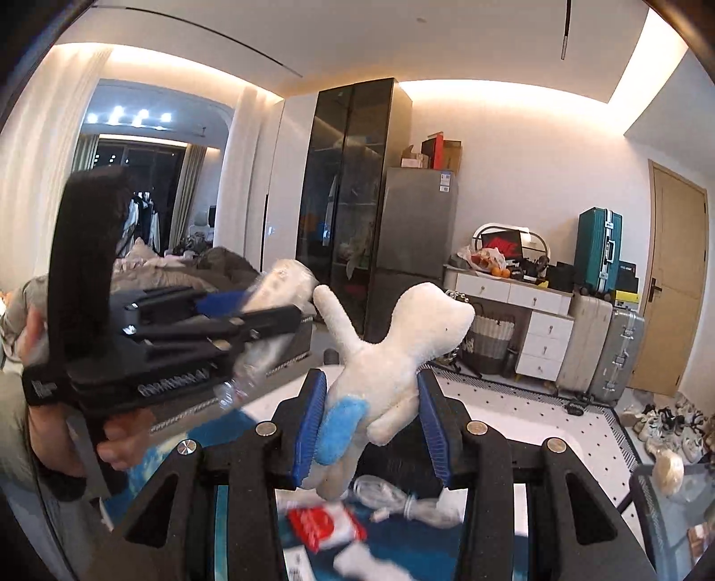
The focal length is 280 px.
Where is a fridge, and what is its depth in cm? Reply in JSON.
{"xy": [415, 233], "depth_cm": 179.0}
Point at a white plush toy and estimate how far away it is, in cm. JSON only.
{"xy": [373, 398], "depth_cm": 10.6}
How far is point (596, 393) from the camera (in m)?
1.41
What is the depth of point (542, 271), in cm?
165.0
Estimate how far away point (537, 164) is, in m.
1.69
